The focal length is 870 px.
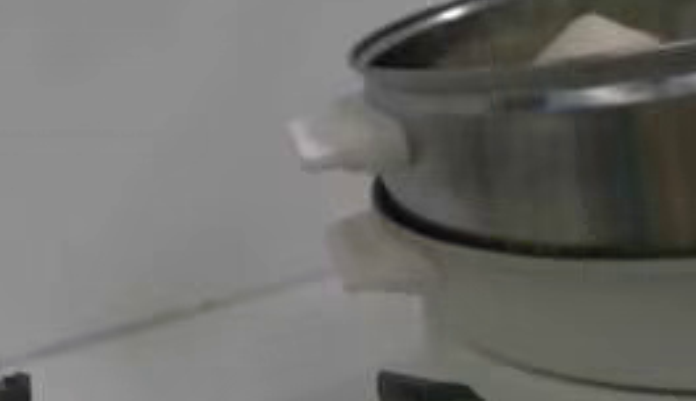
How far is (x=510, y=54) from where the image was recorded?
0.541 metres

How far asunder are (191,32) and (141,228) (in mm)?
166

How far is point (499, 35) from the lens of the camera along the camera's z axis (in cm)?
53.6

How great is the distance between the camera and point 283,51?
0.695m

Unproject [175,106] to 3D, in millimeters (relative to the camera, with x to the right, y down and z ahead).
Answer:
(-139, -75, 685)

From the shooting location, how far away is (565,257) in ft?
1.118

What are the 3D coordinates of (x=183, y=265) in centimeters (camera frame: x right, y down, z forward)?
(-14.0, 5.5, 72.3)

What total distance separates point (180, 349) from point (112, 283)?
9.2 cm

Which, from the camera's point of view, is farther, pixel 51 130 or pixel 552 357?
pixel 51 130

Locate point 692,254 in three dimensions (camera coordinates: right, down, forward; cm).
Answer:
(11.1, 1.8, 31.7)

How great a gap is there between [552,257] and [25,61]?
0.464m

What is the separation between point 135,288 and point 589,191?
47.7 cm

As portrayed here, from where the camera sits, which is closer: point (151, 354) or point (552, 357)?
point (552, 357)

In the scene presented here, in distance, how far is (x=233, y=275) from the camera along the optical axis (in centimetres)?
73.6

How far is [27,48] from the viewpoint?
0.643m

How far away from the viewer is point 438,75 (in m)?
0.349

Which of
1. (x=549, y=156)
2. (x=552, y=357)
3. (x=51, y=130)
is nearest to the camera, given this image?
(x=549, y=156)

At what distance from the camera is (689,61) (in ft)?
0.979

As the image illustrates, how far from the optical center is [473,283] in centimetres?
37.9

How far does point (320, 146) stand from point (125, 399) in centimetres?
30.9

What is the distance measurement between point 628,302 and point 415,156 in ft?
0.330

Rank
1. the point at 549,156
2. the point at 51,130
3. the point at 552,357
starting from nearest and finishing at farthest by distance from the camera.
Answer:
the point at 549,156, the point at 552,357, the point at 51,130
